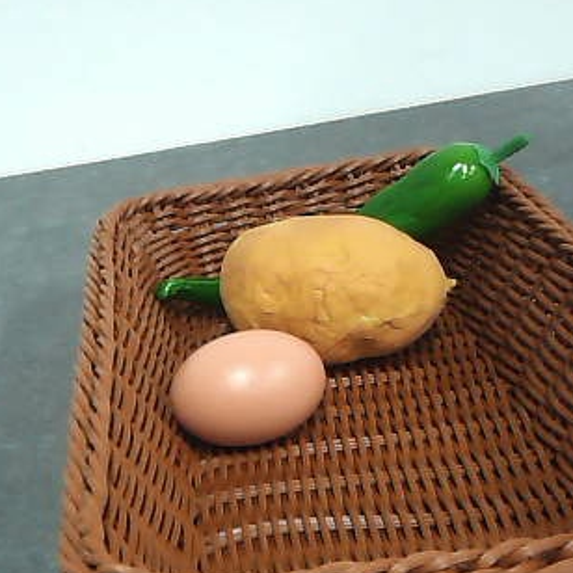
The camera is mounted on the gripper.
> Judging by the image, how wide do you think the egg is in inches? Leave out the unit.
2.3
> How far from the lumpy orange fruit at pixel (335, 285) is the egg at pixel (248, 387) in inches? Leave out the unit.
2.4
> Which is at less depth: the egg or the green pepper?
egg
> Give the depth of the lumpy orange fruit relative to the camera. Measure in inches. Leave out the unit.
13.2
